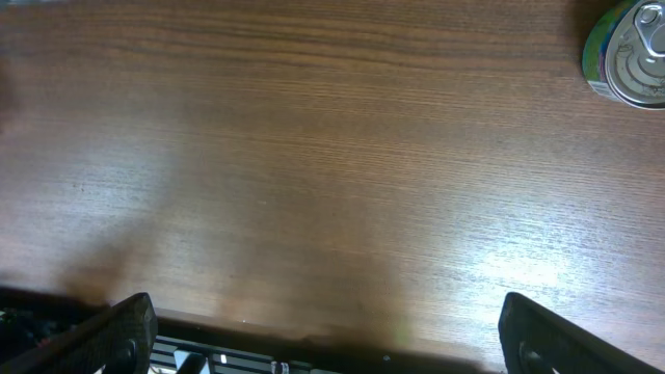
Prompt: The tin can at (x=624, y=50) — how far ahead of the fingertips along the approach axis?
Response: Approx. 15.9 centimetres.

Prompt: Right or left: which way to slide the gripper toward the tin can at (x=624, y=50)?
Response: Right.

